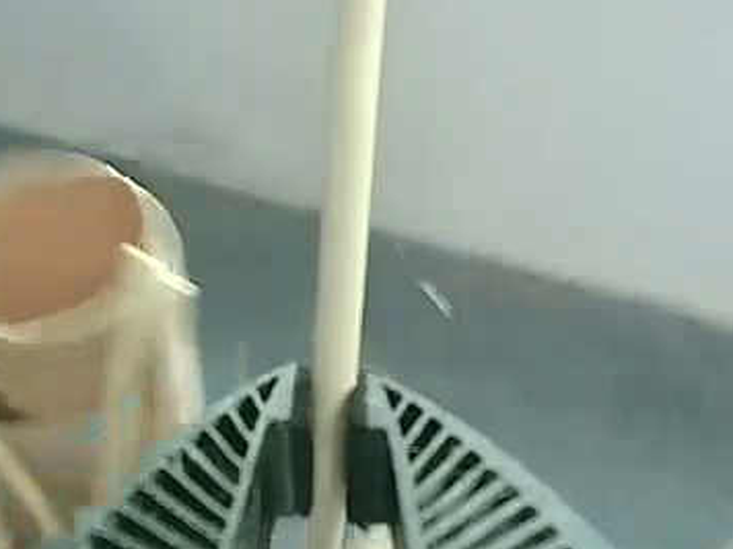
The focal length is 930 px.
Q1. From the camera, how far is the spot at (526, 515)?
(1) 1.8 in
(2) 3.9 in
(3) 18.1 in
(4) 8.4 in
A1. 2

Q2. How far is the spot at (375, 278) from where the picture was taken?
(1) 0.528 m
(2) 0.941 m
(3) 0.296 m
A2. 1

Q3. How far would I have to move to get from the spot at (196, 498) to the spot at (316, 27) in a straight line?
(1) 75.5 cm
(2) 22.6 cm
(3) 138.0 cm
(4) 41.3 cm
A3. 4

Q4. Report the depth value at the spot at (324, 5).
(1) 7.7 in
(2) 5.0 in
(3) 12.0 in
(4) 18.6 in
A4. 4

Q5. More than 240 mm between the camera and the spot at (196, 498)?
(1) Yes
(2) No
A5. 2

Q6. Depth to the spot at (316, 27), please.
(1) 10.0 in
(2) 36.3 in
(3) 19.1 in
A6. 3

